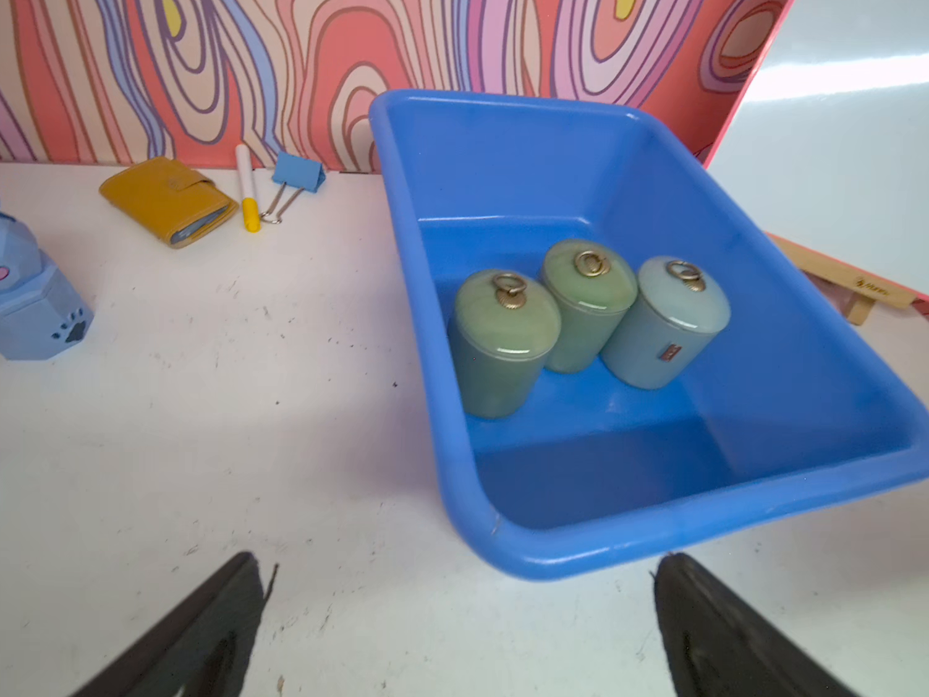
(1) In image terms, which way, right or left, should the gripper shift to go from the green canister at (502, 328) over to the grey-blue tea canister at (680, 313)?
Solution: right
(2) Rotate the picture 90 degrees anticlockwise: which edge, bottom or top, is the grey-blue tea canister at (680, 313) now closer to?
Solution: top
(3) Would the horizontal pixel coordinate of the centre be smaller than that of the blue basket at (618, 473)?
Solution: yes
